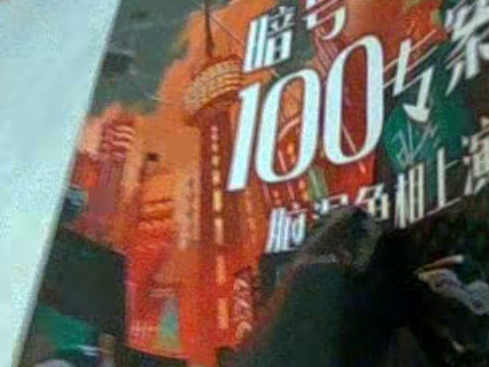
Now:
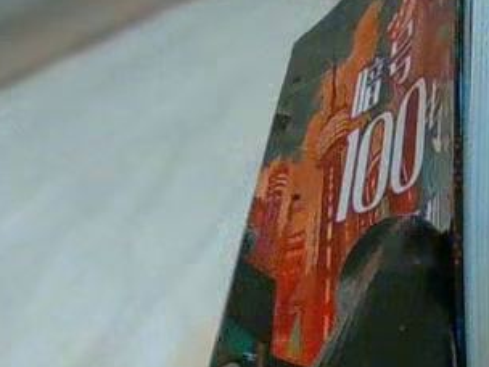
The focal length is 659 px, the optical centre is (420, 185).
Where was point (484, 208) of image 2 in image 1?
moved
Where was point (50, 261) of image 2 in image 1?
[0, 229]
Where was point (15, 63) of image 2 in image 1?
out of view
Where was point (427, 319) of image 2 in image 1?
on the gripper
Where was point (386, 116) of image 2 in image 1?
moved
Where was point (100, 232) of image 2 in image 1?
[45, 181]
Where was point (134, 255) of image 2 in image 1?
hidden
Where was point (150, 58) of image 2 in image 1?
out of view
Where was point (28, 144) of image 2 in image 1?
out of view
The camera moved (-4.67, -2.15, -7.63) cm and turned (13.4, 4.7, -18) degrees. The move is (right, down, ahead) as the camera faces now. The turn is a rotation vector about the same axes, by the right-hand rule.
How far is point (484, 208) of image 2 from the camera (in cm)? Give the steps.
Match in image 1: it moved, so can't triangulate
Depth ≈ 8.2 cm
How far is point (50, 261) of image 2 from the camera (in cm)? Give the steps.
Match in image 1: (0, 229)
Lens distortion: small
Corrected for the turn = (0, 229) rotated by (-13.4, -4.7, 18) degrees = (-107, 239)
Shift in x = -107 − 50 = -157 px
Pixels from centre = -107 − 420 = -527 px
Depth = (focal length × move right − pixels from centre × move ahead) / shift = (659 × (-4.67) − (-527) × (-7.63)) / (-157) = (-3077.53 − 4021.01) / (-157) = -7098.54 / (-157) = 45.2 cm
